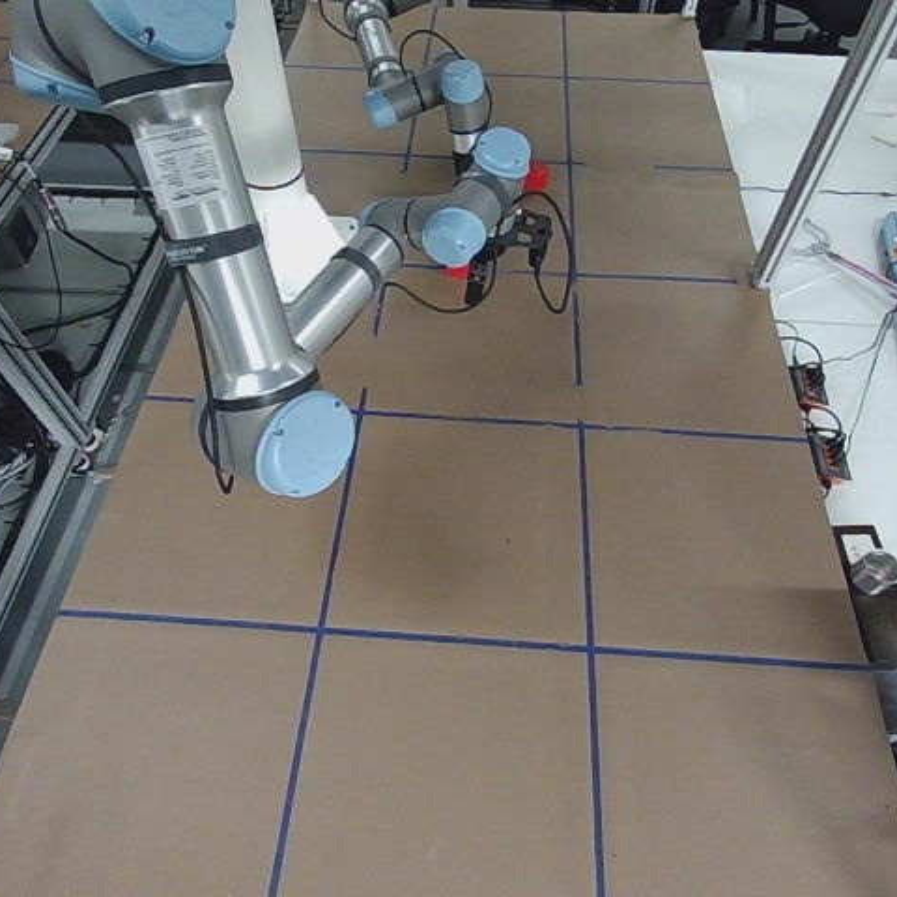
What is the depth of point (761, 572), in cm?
107.7
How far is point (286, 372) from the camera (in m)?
0.703
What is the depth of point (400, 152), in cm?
172.3
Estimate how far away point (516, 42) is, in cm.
205.7
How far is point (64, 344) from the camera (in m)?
2.304
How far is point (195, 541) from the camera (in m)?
1.107
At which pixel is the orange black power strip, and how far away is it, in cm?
(828, 447), 128.9 cm
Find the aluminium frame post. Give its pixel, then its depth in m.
(882, 30), 1.016 m
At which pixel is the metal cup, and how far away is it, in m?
(873, 572), 1.088 m
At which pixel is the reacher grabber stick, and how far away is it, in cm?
(864, 273), 161.0 cm
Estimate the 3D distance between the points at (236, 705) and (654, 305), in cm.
106.6
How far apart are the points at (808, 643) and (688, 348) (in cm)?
58.8
